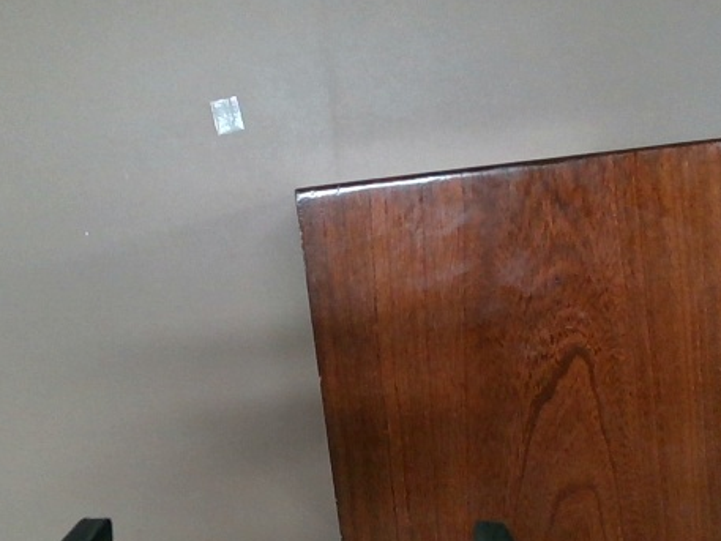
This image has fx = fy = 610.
how far away is the spot at <461, 201> from the camera in this shot
[millimeters] Format: JSON
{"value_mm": 358}
Taking 400 mm as the threshold, is the spot at <664, 139> beyond it from the camera? Format: JSON
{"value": true}
If I'm looking through this camera, how far away is the spot at <245, 526>? [millimeters] Format: JSON
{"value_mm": 591}
Looking at this photo, is the spot at <327, 303> or the spot at <232, 169> farther from where the picture was taken? Format: JSON
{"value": "spot at <232, 169>"}
Straight-line distance, the spot at <245, 526> to the spot at <518, 529>? [millimeters] Format: JSON
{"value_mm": 312}
depth from camera for the spot at <518, 529>
[millimeters] Format: JSON
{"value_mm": 384}
What is the distance between the camera and the spot at <291, 194>? [millimeters] Format: JSON
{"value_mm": 558}
